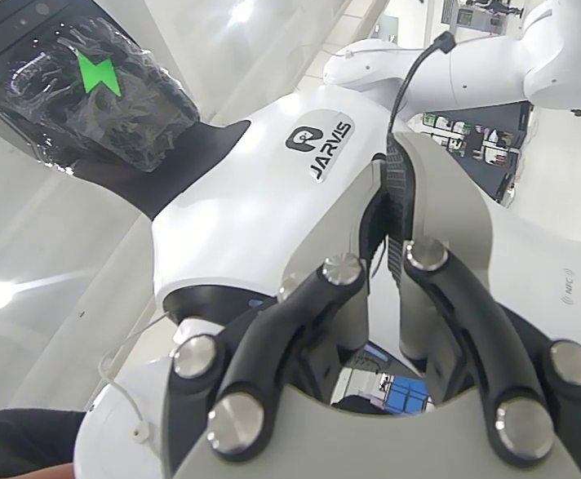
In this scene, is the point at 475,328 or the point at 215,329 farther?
the point at 215,329

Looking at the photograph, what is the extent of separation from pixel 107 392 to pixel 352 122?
30.5 centimetres

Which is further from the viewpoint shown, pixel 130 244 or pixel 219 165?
pixel 130 244

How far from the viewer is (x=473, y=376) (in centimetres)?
6.9

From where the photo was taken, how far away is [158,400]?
1.113ft

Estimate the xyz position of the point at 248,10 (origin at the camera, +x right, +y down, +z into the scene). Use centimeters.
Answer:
(-52.4, -282.7, 459.1)

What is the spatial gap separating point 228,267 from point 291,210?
0.07m

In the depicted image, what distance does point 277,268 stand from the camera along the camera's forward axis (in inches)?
13.32

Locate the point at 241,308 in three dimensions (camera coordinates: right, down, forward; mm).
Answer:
(-35, 55, 360)

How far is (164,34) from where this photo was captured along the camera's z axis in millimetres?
3951

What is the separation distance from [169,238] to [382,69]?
1.094 ft

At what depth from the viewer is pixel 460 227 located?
92mm

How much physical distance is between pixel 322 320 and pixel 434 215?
3.8cm

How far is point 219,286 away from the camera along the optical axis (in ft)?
1.18

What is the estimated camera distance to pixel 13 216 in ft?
11.54

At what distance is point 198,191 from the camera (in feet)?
1.35

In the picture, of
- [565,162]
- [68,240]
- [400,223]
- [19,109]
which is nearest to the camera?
[400,223]

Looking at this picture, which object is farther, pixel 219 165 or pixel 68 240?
pixel 68 240

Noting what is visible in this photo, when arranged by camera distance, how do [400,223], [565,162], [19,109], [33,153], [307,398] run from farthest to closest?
[565,162] → [33,153] → [19,109] → [400,223] → [307,398]

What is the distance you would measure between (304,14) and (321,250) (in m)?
6.13

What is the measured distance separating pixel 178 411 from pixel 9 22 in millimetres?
464

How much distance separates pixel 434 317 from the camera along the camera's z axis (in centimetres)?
8.3

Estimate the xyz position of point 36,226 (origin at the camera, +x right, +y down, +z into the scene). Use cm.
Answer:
(-206.8, -12.8, 368.3)
